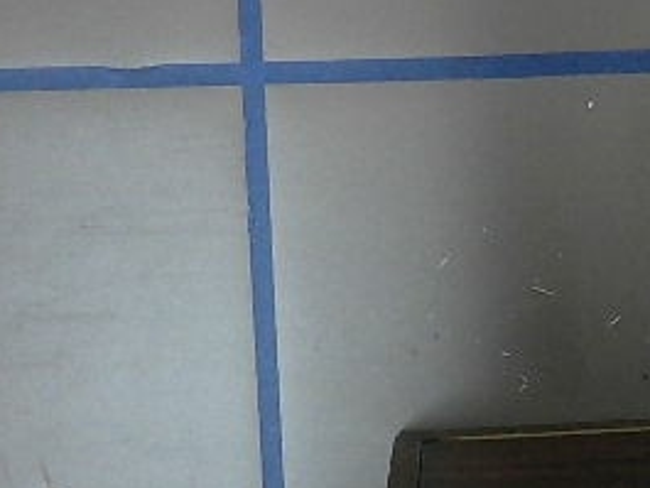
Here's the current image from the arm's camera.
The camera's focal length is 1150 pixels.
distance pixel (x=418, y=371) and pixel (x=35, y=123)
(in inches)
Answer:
8 inches
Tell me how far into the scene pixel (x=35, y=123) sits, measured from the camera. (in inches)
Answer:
20 inches
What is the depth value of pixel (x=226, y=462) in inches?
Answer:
21 inches
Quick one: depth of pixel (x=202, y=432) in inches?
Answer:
21 inches
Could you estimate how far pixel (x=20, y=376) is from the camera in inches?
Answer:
21 inches
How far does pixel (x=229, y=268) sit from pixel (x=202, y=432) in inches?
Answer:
3 inches
